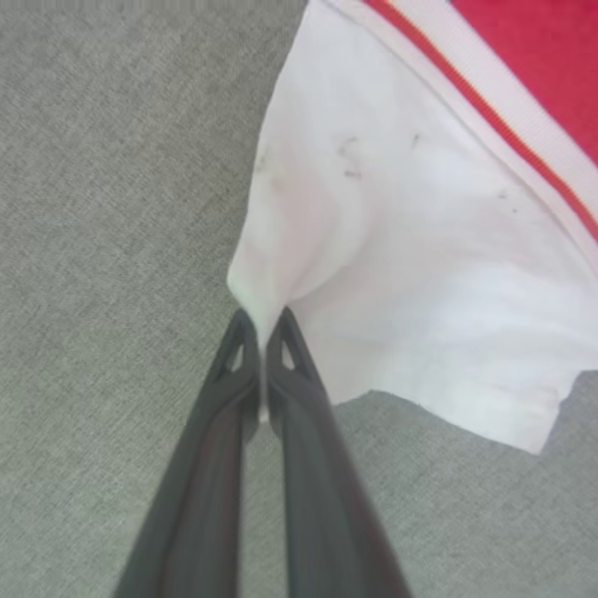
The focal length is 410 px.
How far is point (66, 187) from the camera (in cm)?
14.0
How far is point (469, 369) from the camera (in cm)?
13.9
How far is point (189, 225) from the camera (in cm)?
13.7
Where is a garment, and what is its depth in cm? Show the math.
Location: (457, 250)
Edges: (485, 436), (587, 46)
Span in the image = √((587 - 485)² + (436 - 46)²) = 403 px
True span ≈ 13.2 cm
Distance from the camera = focal length · true span / span in the image = 410 · 13.2 / 403 = 13.4 cm
